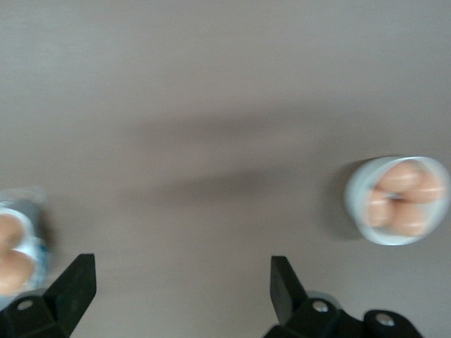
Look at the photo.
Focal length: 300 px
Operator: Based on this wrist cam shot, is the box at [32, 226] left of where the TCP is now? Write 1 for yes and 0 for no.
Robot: 1
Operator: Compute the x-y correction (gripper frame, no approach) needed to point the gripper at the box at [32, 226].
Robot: 18.2 centimetres to the left; 4.2 centimetres down
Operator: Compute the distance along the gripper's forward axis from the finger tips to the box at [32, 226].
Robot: 17.0 centimetres
